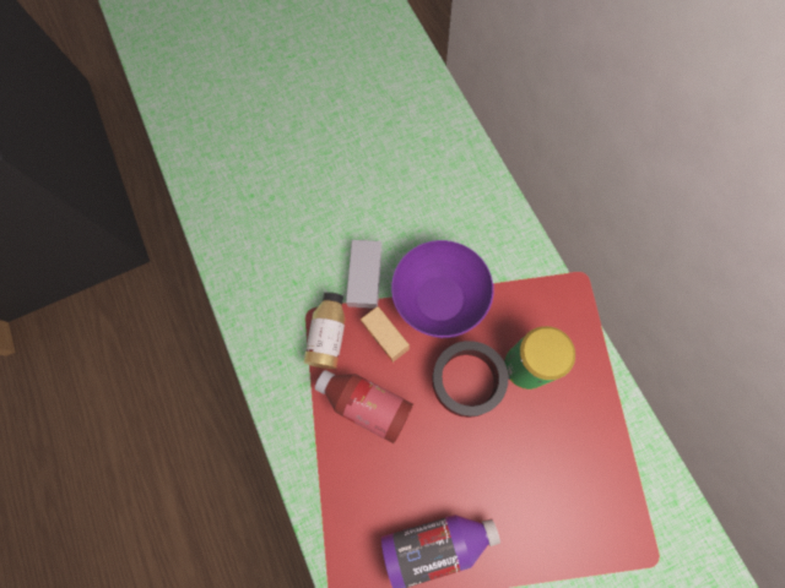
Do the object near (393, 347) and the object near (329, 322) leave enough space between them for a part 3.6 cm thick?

No.

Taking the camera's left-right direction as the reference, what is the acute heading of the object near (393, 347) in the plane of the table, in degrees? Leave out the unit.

52

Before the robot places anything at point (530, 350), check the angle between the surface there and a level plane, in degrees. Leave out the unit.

3

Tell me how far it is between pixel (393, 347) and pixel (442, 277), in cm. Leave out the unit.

13.8

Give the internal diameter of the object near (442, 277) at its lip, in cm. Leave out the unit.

13.7

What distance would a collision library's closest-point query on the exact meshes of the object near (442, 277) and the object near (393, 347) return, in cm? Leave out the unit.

1.9

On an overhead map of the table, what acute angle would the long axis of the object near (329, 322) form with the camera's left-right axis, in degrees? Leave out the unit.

81

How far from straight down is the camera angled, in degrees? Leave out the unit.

16

